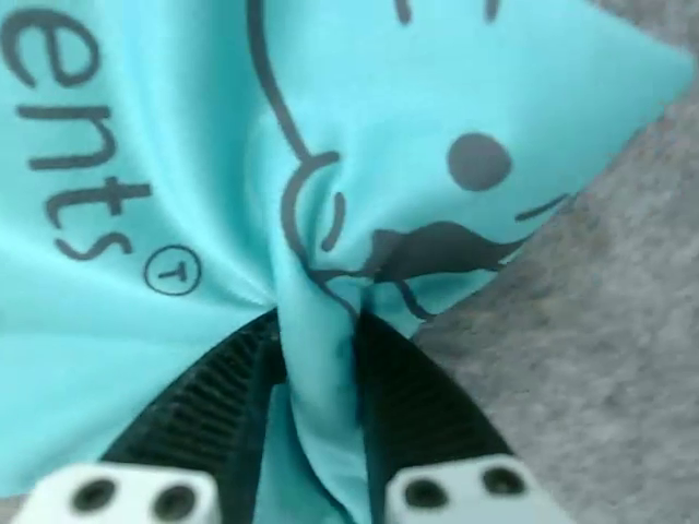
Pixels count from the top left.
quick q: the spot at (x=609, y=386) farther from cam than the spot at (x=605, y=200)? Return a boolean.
True
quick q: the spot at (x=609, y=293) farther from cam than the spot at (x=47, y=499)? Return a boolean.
True
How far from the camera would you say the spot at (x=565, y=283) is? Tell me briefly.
4.3 inches.
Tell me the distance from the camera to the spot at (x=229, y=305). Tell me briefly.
Its depth is about 4.9 inches.
